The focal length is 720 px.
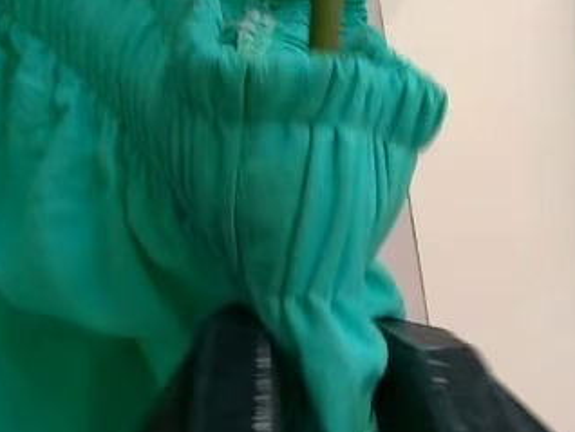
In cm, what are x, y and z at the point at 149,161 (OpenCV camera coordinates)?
(-1.8, -0.7, 9.6)

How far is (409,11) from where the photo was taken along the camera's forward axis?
0.392 metres

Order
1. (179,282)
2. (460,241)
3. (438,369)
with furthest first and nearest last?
(460,241)
(179,282)
(438,369)

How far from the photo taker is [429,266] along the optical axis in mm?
340

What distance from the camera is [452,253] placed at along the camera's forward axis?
354mm

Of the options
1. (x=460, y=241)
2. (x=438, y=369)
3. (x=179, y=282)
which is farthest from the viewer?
(x=460, y=241)

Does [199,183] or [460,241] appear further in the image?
[460,241]

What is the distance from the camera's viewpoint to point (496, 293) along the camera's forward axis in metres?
0.366

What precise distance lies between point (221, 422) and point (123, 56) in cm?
5.8

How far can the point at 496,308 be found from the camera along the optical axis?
1.190ft

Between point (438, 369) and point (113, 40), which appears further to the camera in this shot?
point (113, 40)

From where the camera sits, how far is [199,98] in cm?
7.7

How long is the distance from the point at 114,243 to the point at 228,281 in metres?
0.031

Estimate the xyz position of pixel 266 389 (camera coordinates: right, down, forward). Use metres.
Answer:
(-0.002, 0.017, 0.067)

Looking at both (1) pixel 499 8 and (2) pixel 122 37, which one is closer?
(2) pixel 122 37

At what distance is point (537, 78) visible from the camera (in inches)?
17.91

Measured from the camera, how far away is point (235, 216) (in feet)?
0.254

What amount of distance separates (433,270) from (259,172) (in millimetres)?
277

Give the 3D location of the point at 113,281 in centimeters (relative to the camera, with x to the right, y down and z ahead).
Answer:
(-2.6, 1.0, 10.8)

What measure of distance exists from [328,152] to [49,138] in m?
0.058

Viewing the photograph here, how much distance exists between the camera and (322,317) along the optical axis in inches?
2.97

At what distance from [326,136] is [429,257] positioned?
0.275 metres

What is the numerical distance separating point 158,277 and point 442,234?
268 millimetres
